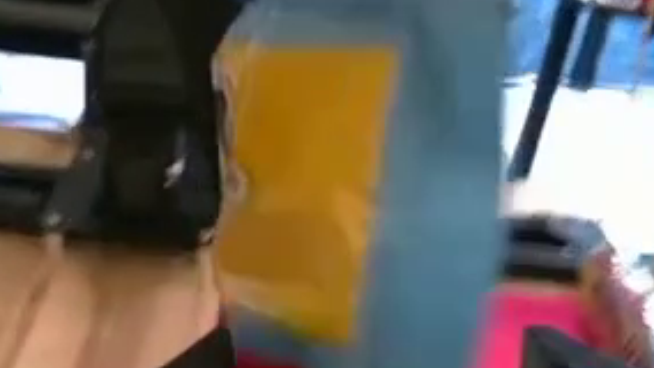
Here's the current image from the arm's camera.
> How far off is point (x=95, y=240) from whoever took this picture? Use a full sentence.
The distance from the camera to point (x=95, y=240) is 542mm.
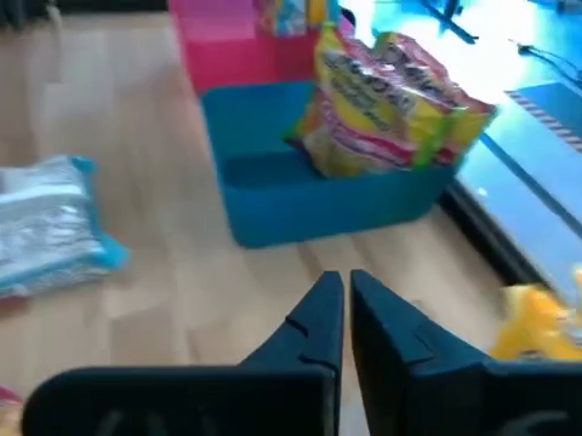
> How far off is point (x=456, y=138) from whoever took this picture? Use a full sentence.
The distance from the camera to point (x=456, y=138) is 264mm.
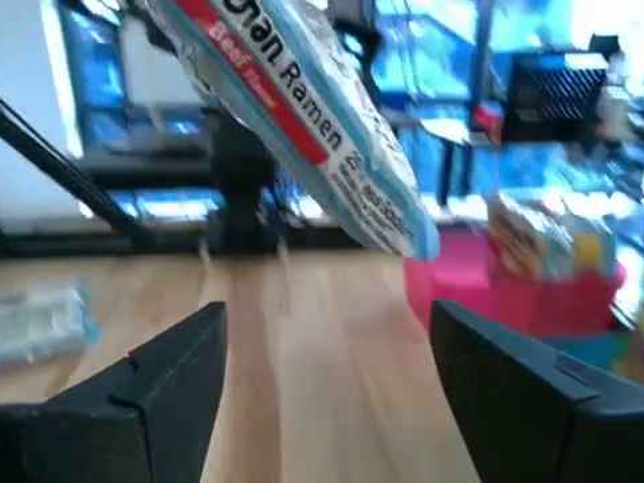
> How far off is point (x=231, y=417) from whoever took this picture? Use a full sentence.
The distance from the camera to point (x=231, y=417) is 317mm.
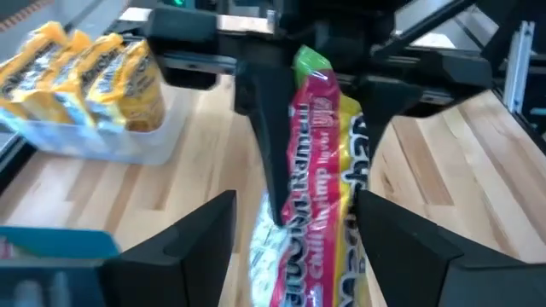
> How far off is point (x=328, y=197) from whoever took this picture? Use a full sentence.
The distance from the camera to point (x=328, y=197) is 106mm.
